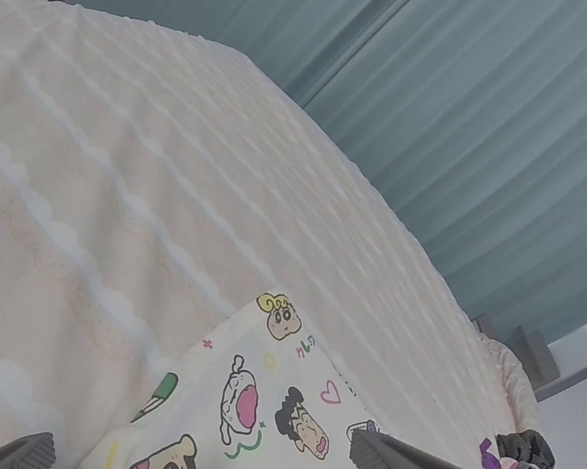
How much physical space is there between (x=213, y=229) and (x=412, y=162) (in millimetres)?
1280

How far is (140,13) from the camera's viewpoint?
4.532 ft

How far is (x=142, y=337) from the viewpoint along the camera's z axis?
162 millimetres

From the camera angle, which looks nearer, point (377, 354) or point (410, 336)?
point (377, 354)

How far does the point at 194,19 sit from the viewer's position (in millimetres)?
1349

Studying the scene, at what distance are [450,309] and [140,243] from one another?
38.93 inches

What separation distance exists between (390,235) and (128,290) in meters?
0.780

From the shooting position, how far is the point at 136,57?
1.414ft

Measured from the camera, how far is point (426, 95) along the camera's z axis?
1.281 meters

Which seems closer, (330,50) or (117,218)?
(117,218)

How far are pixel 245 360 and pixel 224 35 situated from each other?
155.6 cm

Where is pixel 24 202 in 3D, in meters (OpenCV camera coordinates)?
(-0.163, -0.026, 0.151)

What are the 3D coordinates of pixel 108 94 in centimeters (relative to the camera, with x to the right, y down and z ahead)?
(-19.5, -16.6, 30.3)

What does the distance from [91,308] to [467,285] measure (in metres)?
1.663

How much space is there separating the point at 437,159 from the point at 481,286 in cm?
63.6

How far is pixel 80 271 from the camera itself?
0.511 ft

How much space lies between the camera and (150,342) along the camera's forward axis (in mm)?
164

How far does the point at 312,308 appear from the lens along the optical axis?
33.0 cm

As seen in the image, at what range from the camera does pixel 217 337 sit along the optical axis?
8.08 inches

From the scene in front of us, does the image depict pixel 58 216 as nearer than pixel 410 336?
Yes

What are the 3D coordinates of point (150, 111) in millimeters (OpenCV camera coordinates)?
(-160, -151, 341)

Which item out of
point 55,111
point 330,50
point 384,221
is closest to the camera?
point 55,111

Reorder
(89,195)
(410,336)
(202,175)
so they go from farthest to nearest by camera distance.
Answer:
(410,336)
(202,175)
(89,195)
